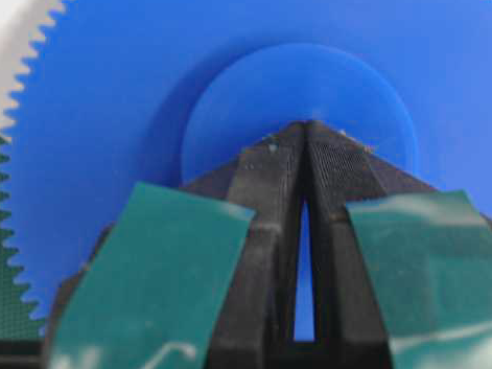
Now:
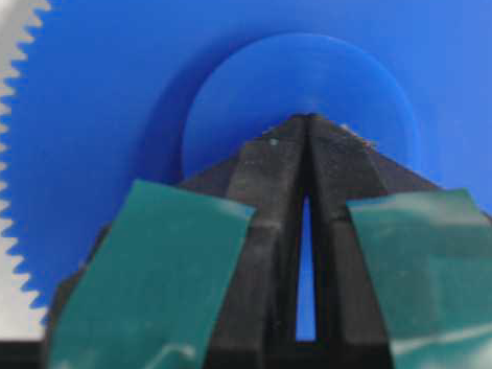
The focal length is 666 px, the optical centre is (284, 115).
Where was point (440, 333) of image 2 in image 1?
on the gripper
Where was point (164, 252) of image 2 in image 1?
on the gripper
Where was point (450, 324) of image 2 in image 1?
on the gripper
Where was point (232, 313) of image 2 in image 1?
on the gripper
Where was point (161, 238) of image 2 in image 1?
on the gripper
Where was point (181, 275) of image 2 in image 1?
on the gripper
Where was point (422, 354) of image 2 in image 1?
on the gripper
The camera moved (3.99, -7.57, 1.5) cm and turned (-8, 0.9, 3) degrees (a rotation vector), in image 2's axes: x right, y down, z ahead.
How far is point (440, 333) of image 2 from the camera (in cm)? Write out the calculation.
Same point in image 1: it moves with the camera, so can't triangulate
Depth ≈ 6.3 cm
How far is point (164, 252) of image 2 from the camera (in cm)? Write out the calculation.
Same point in image 1: it moves with the camera, so can't triangulate
Depth ≈ 7.6 cm
